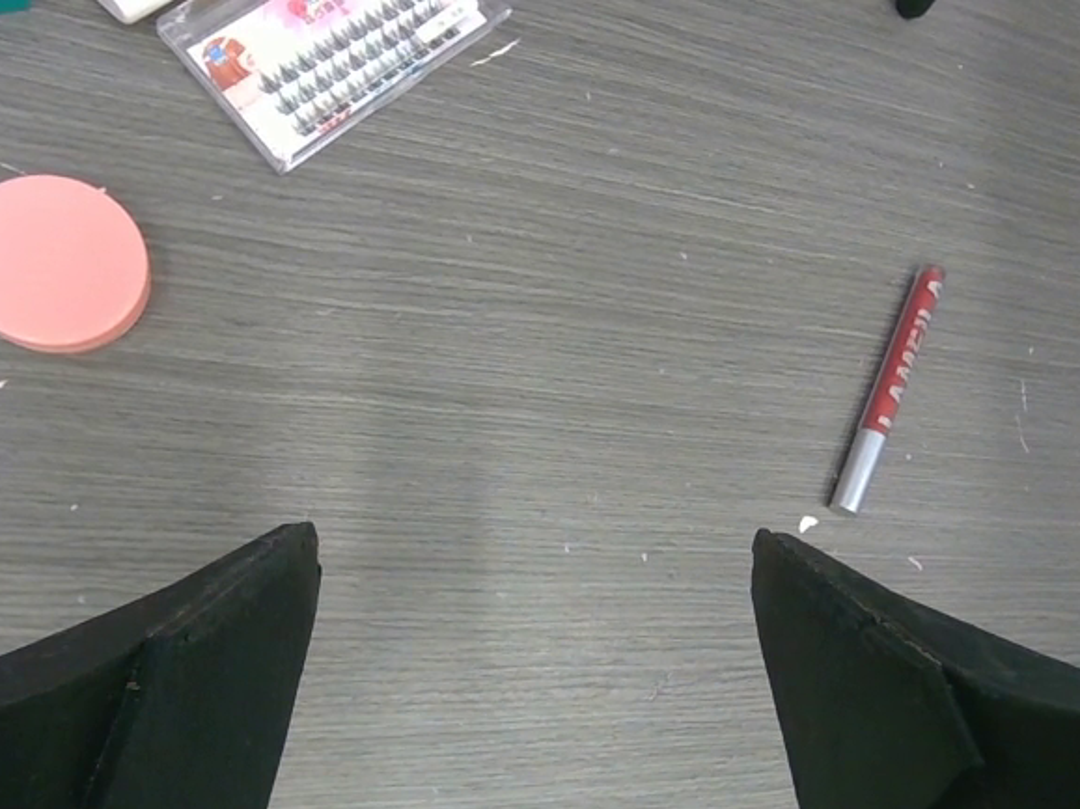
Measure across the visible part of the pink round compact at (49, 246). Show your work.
Real size ≈ 5.6 cm
Edges: (49, 176), (49, 351)
Apparent size = 351 − 176 = 175 px
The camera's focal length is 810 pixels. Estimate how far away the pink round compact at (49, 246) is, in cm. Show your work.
Distance from the camera = focal length × real size / apparent size = 810 × 5.6 / 175 = 25.9 cm
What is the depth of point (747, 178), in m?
0.364
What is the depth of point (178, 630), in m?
0.094
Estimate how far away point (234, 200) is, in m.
0.287
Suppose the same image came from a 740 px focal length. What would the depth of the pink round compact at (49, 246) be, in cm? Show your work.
Distance from the camera = focal length × real size / apparent size = 740 × 5.6 / 175 = 23.7 cm
